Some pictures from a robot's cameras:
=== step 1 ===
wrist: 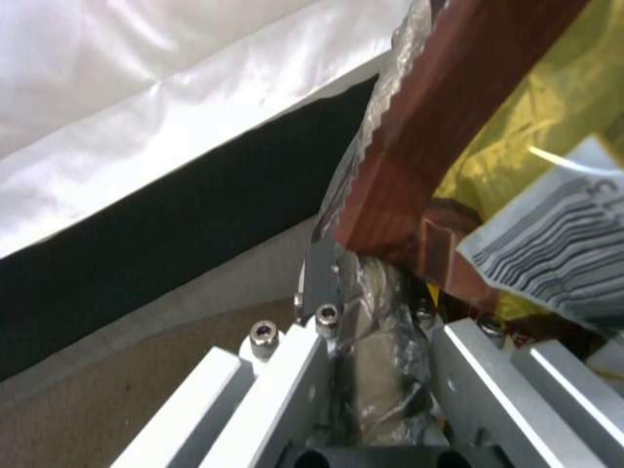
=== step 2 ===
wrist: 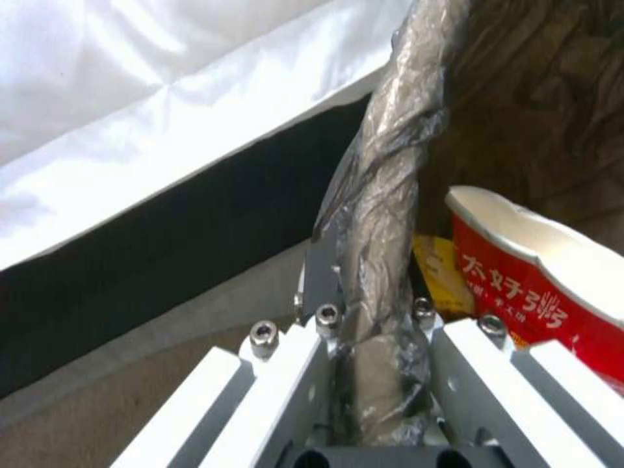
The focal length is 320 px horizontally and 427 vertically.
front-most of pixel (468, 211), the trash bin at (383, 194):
trash bin at (383, 194)
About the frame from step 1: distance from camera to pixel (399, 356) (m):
0.095
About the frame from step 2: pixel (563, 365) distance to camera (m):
0.078
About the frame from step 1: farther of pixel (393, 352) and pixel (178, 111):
pixel (178, 111)
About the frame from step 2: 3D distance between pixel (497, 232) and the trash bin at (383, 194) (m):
0.136
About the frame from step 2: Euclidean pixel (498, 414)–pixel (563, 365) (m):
0.023
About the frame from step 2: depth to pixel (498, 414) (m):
0.070
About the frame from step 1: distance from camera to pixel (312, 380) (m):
0.087
